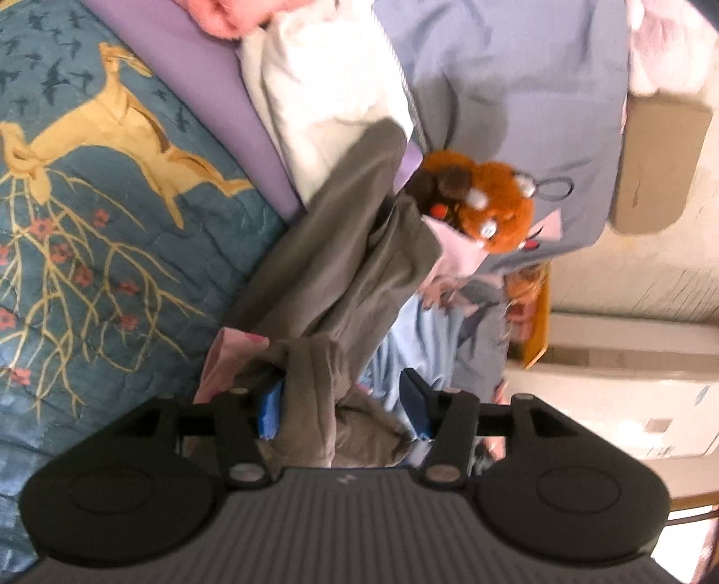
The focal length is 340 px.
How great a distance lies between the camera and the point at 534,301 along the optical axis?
759 millimetres

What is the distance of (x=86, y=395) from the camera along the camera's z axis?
0.397ft

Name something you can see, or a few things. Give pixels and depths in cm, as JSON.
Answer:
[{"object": "plush toy", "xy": [481, 207], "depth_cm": 41.8}]

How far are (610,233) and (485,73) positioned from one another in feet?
2.296

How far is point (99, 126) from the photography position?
0.371 feet

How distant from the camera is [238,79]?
0.151 meters

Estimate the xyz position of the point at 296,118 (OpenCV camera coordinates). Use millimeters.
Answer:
(-28, -103, 176)

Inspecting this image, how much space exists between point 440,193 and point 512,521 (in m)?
0.450

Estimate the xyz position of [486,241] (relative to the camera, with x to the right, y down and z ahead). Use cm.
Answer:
(21.0, -7.8, 45.7)

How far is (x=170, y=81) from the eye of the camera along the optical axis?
0.434ft

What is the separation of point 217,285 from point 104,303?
0.250 ft

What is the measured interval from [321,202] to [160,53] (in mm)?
137

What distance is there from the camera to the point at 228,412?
8.3 cm

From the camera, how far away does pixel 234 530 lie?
0.042 metres

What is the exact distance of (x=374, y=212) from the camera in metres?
0.238

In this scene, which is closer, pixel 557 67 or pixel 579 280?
pixel 557 67

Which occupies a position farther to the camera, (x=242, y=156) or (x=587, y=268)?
(x=587, y=268)
